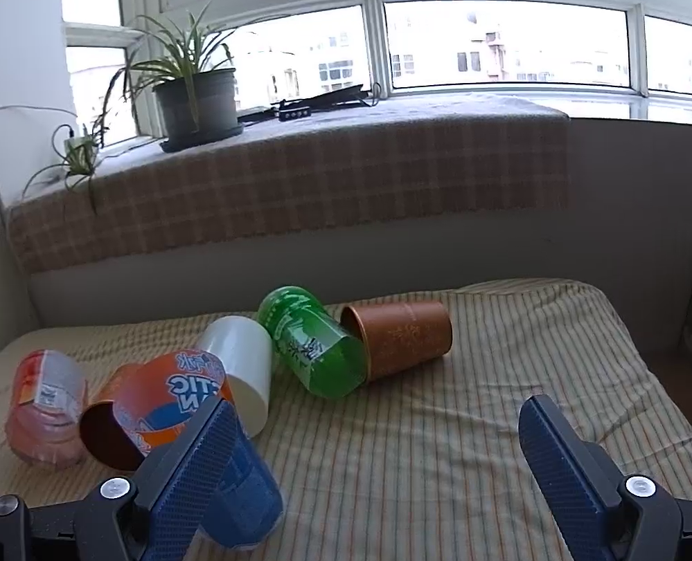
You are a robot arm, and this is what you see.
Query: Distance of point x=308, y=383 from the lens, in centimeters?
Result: 33.0 centimeters
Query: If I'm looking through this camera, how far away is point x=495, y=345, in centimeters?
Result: 36.9 centimeters
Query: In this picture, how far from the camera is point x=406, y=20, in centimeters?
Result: 109.0 centimeters
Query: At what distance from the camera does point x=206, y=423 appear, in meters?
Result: 0.097 meters
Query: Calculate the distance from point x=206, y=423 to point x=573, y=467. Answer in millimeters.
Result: 85 millimeters
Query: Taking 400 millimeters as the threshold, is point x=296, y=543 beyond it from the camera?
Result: nope
